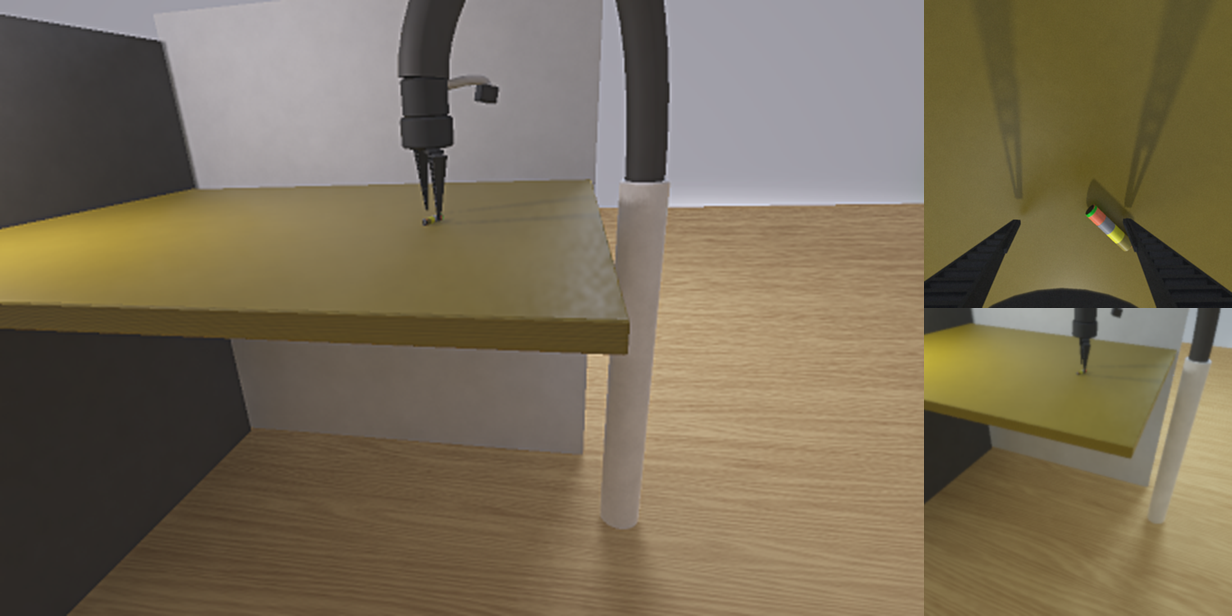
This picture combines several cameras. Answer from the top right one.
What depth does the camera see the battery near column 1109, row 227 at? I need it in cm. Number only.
16.7
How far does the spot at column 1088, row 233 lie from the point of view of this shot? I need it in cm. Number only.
18.0
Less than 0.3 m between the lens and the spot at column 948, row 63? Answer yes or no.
yes
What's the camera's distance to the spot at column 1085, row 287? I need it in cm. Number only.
19.1
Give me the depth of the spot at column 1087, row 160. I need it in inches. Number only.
6.6
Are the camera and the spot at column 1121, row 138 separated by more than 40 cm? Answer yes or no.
no
